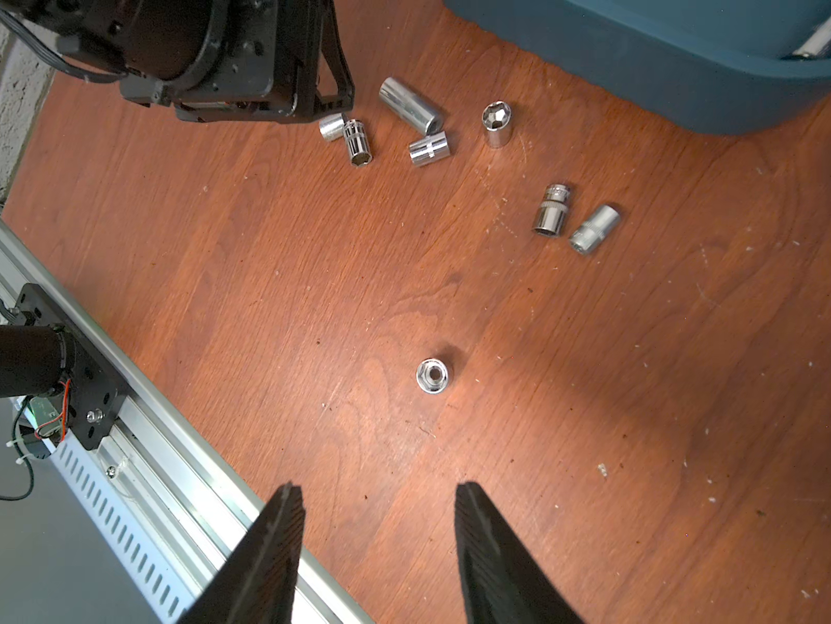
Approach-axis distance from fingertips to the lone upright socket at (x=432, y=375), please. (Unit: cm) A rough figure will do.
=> 11cm
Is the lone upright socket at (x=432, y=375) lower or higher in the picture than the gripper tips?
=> higher
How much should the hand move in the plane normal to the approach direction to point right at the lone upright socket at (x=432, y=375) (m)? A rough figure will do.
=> 0.03m to the right, then 0.04m down
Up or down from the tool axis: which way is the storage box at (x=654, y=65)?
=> up
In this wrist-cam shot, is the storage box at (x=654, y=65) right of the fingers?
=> yes
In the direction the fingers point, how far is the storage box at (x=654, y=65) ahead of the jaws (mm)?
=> 121mm
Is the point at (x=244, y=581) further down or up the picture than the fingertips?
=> down
